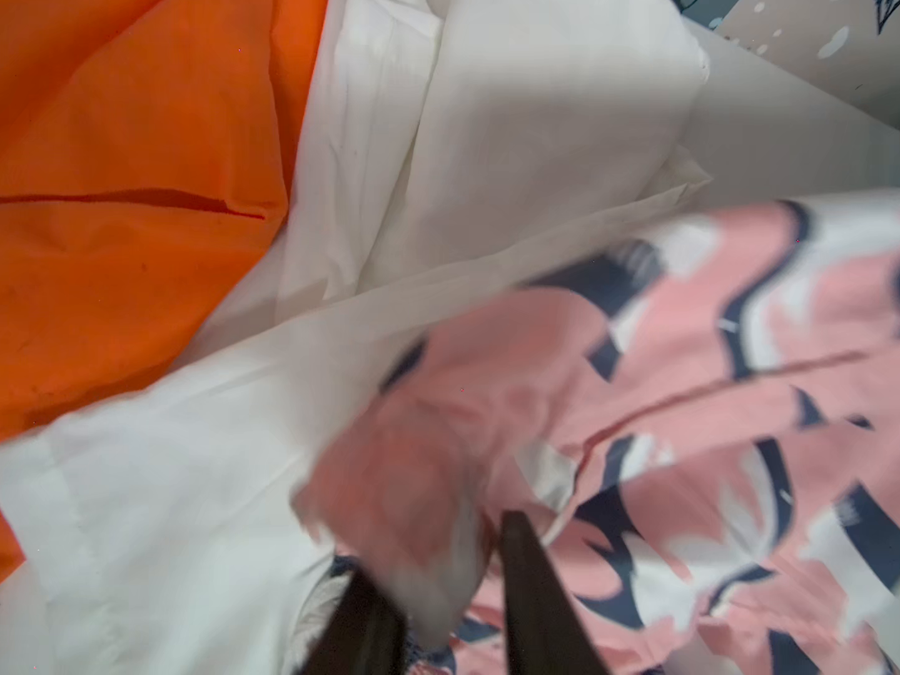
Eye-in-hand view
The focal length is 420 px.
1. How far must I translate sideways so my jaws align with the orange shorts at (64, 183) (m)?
left 0.161 meters
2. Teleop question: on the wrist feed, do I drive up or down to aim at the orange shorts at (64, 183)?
up
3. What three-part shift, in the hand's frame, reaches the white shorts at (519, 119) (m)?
right 0.032 meters; up 0.063 meters; forward 0.192 meters
